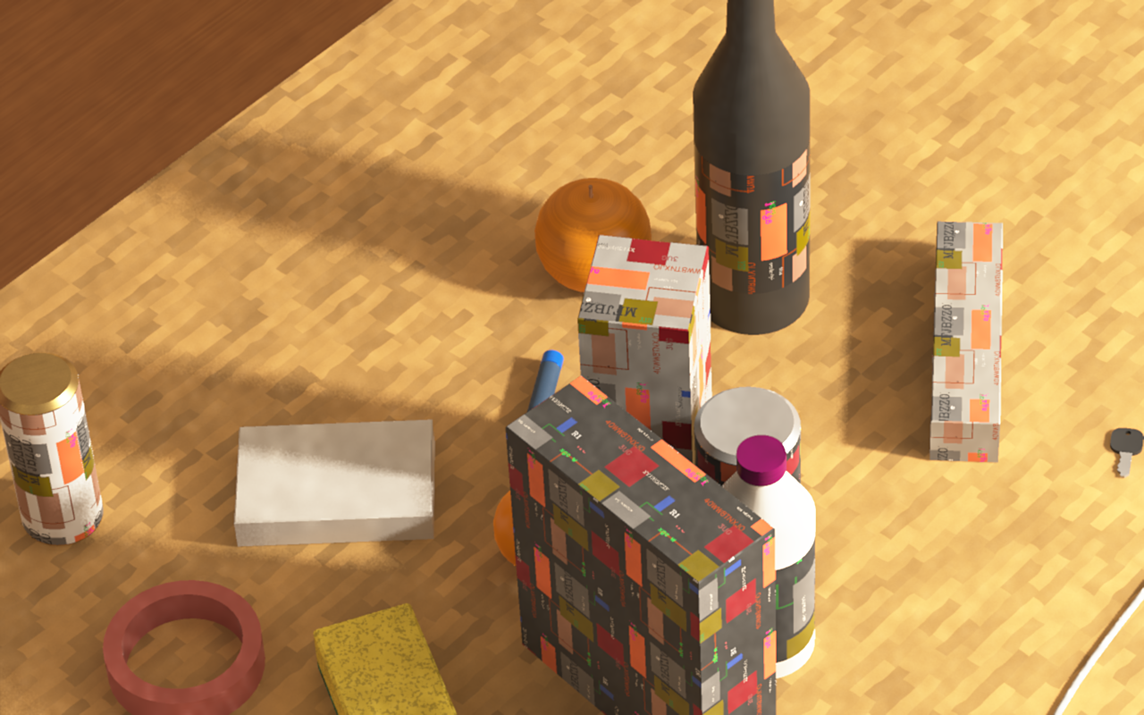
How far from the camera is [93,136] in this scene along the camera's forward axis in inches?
154.61

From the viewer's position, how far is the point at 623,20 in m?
2.97

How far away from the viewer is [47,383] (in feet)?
8.39

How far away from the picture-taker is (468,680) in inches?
100.52

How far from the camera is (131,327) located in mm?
2774

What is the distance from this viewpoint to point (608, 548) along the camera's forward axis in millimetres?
2400

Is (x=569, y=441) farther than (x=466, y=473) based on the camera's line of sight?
No

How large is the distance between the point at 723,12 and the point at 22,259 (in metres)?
1.06

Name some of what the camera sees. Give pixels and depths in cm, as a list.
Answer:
- box (637, 566): 238.2 cm

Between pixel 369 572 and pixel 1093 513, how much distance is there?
46.6 centimetres

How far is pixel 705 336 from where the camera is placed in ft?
8.42

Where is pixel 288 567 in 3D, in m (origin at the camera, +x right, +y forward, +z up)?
(-0.182, 2.623, -0.135)

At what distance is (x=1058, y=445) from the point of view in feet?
8.75

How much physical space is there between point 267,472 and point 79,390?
149 millimetres

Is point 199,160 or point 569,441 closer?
point 569,441

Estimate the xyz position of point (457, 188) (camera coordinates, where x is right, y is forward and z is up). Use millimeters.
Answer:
(-80, 2854, 118)

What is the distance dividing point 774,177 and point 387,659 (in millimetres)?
407

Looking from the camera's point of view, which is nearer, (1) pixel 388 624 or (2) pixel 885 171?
(1) pixel 388 624
